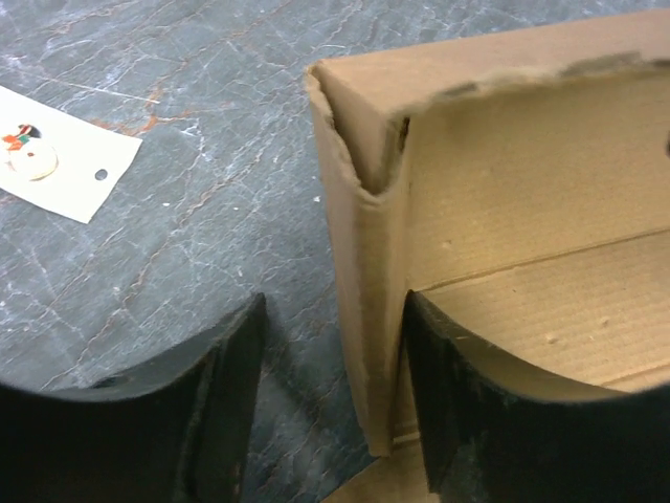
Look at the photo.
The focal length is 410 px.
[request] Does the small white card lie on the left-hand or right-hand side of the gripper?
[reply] Left
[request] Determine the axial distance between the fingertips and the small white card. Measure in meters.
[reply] 0.062 m
